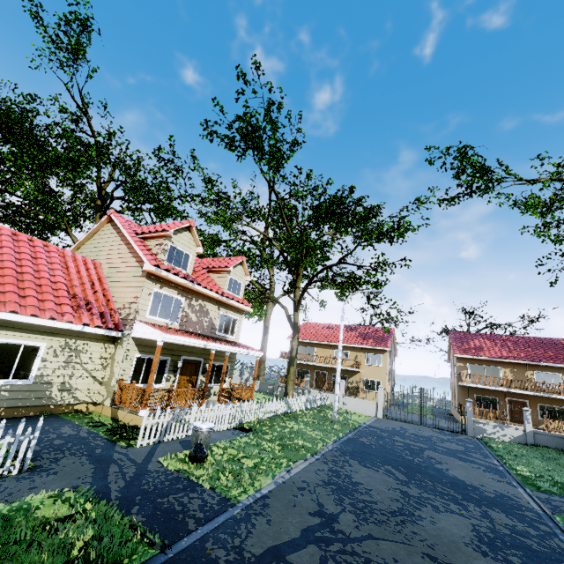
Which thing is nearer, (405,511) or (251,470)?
(405,511)

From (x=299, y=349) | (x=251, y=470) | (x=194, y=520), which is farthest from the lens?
(x=299, y=349)

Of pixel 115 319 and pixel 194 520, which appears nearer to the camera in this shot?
pixel 194 520

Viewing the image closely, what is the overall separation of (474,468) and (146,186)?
29258 mm

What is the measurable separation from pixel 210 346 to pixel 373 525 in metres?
9.48

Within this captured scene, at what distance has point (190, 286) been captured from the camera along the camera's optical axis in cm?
1463

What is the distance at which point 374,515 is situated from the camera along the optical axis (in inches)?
264

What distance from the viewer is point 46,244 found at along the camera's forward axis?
41.2 feet

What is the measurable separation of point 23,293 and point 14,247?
2647 mm

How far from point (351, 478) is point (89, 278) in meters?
13.6

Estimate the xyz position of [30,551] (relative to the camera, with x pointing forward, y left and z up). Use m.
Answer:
(3.81, 3.40, -3.64)

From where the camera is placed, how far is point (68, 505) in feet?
17.3

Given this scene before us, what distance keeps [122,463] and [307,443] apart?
283 inches

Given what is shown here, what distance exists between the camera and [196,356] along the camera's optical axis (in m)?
15.6

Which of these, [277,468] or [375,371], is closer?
[277,468]

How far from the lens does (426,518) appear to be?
273 inches

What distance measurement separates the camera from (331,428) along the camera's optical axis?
15.6 meters

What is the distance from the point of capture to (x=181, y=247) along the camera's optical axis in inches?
574

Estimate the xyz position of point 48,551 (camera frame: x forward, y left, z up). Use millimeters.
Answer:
(4148, 3442, -3960)

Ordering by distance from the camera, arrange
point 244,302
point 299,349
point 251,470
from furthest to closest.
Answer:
point 299,349
point 244,302
point 251,470

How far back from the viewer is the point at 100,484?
6.15m

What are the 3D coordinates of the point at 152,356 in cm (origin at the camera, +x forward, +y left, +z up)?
(1305, 598, -345)

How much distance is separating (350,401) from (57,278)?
22.8 meters
